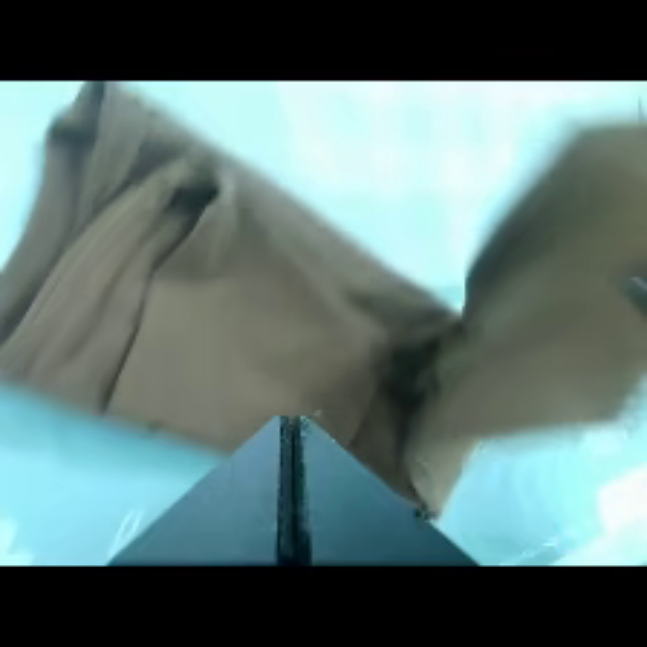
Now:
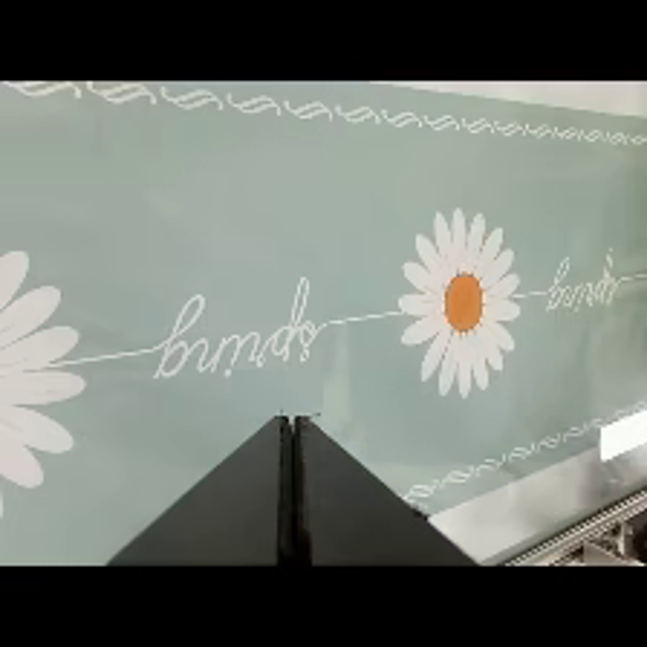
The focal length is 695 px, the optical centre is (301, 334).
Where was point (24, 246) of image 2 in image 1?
out of view
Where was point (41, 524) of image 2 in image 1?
out of view
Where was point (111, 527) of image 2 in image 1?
out of view
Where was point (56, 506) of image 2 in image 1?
out of view
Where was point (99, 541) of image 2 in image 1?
out of view
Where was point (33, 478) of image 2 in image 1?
out of view
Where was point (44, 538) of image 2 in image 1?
out of view
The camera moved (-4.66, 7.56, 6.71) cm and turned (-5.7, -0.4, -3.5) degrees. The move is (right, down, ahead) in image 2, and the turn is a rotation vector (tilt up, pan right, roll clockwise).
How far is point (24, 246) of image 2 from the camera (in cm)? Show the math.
Same point in image 1: out of view, so can't triangulate
Depth by eye ≈ 28.4 cm
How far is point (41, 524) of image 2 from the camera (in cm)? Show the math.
Same point in image 1: out of view, so can't triangulate
Depth by eye ≈ 29.4 cm
